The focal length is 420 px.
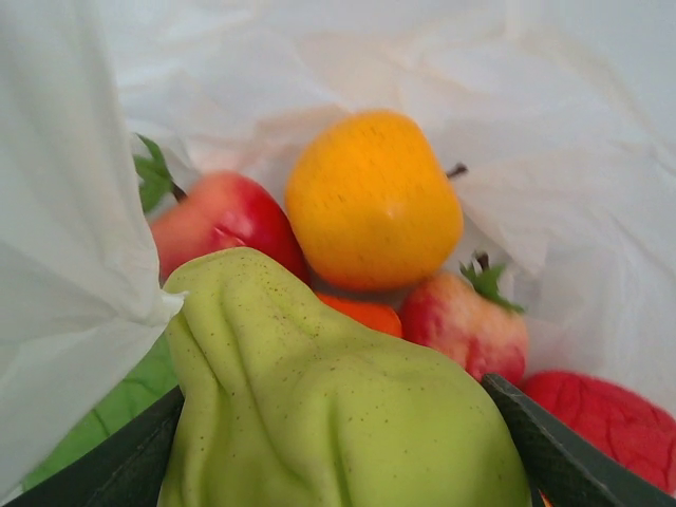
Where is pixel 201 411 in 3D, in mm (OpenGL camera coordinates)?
(-26, -30, -80)

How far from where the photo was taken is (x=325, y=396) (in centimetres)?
7.3

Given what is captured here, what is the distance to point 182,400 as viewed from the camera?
0.08 m

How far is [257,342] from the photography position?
8.4 centimetres

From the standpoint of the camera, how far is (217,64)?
0.837ft

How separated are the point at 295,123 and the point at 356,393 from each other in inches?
8.02

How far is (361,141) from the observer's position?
0.17 meters

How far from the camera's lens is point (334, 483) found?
0.07m

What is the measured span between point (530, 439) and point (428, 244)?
10.6 cm

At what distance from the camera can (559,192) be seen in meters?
0.25

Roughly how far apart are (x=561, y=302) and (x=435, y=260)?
0.10 meters

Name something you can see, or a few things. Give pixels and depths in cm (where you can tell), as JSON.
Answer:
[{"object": "green leaf", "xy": [154, 177]}, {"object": "peach", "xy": [465, 322], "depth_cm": 16.7}]

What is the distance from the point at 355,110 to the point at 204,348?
20.5cm

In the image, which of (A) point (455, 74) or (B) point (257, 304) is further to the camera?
(A) point (455, 74)

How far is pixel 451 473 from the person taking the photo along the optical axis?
0.223 feet

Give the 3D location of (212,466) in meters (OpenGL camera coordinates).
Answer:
(-0.023, -0.039, -0.075)

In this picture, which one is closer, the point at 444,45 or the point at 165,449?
the point at 165,449
